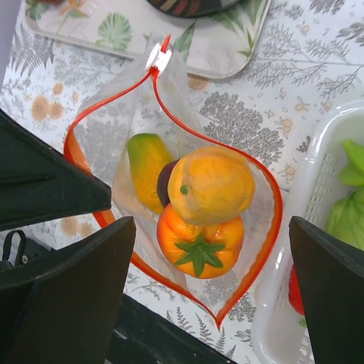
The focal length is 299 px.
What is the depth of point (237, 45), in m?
0.394
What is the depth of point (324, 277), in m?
0.100
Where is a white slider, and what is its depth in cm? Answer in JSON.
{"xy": [159, 57], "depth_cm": 15.8}
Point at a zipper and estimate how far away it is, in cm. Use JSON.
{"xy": [277, 200], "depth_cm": 22.7}
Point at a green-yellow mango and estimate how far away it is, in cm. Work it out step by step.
Location: (147, 162)
Endpoints: (147, 133), (157, 214)
Size in pixels = √((157 − 147)² + (214 − 133)²) = 82 px
True size ≈ 10.3 cm
Distance from the camera = focal length × true size ÷ size in pixels = 299 × 10.3 ÷ 82 = 37.6 cm
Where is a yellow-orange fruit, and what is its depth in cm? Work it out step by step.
Location: (212, 184)
Endpoints: (170, 204), (250, 168)
Size in pixels = √((250 − 170)² + (204 − 168)²) = 88 px
True size ≈ 6.3 cm
Distance from the camera = focal length × true size ÷ size in pixels = 299 × 6.3 ÷ 88 = 21.4 cm
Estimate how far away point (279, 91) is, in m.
0.379
